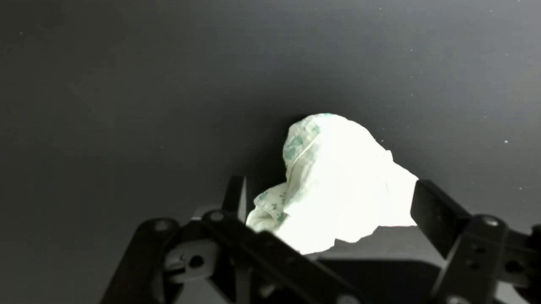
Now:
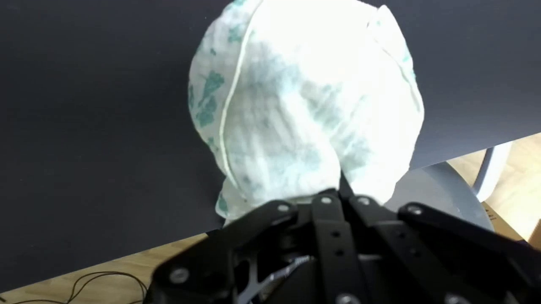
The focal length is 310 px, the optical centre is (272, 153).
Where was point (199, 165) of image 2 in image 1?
out of view
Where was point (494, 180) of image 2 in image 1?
out of view
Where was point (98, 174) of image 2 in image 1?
out of view
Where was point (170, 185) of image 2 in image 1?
out of view
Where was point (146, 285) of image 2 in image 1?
on the gripper
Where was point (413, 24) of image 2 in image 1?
out of view
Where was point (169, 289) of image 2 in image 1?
on the gripper
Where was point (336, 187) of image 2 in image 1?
moved
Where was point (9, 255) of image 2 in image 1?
out of view
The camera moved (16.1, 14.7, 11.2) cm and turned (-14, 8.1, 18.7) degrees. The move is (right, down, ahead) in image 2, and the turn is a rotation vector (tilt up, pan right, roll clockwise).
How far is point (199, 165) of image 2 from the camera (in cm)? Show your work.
Same point in image 1: out of view, so can't triangulate
Estimated depth ~ 42.0 cm
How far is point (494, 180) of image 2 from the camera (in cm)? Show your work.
Same point in image 1: out of view, so can't triangulate
Estimated depth ~ 72.1 cm
